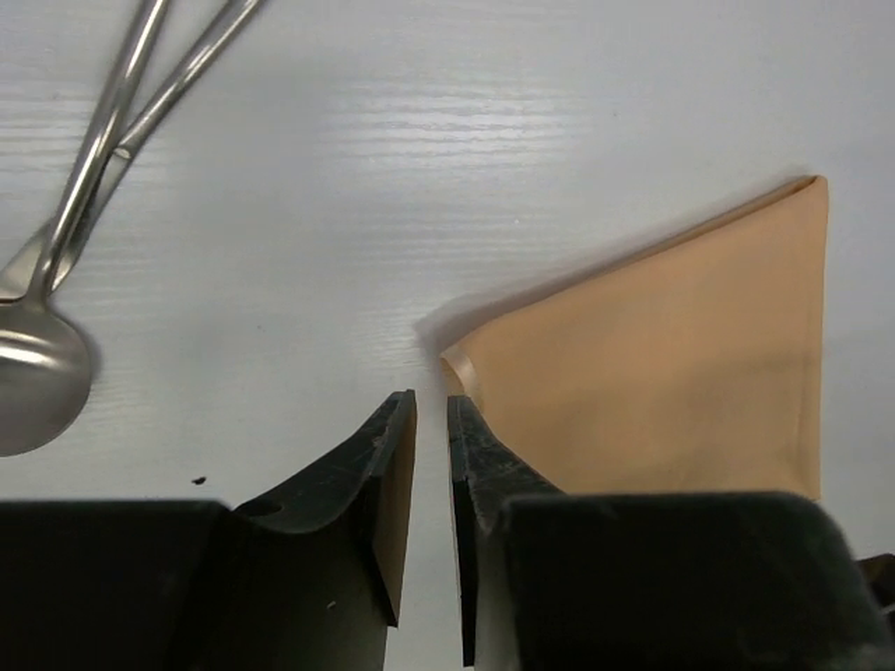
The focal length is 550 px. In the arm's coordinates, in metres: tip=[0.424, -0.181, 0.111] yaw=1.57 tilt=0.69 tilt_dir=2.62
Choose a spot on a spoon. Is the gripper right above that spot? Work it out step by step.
Spoon: pixel (45, 357)
Where the gripper would land: (350, 319)
Offset right in the picture: about -0.108 m
Offset up in the picture: about 0.002 m
Picture right, in the arm's axes = (cos(yaw), sin(yaw)) = (cos(1.57), sin(1.57)) = (0.001, 1.000)
Picture up, in the arm's axes = (-sin(yaw), cos(yaw)) = (-1.000, 0.001)
Move = offset right * picture right + offset up * picture up = -0.108 * (0.001, 1.000) + 0.002 * (-1.000, 0.001) = (-0.002, -0.108) m
Goal = tip + move = (0.424, -0.181) + (-0.002, -0.108) = (0.422, -0.289) m
Length of the move = sqrt((-0.002)^2 + (-0.108)^2) = 0.108 m
Lined up (within 0.02 m)? 0.108 >= 0.02, so no
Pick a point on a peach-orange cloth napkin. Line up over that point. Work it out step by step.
Peach-orange cloth napkin: pixel (666, 373)
Where the gripper would land: (350, 319)
Offset right in the picture: about 0.179 m
Offset up in the picture: about -0.052 m
Picture right, in the arm's axes = (cos(yaw), sin(yaw)) = (cos(1.57), sin(1.57)) = (0.001, 1.000)
Picture up, in the arm's axes = (-sin(yaw), cos(yaw)) = (-1.000, 0.001)
Move = offset right * picture right + offset up * picture up = 0.179 * (0.001, 1.000) + (-0.052) * (-1.000, 0.001) = (0.052, 0.179) m
Goal = tip + move = (0.424, -0.181) + (0.052, 0.179) = (0.476, -0.002) m
Length of the move = sqrt(0.052^2 + 0.179^2) = 0.186 m
Already lined up (within 0.02 m)? 0.186 >= 0.02, so no
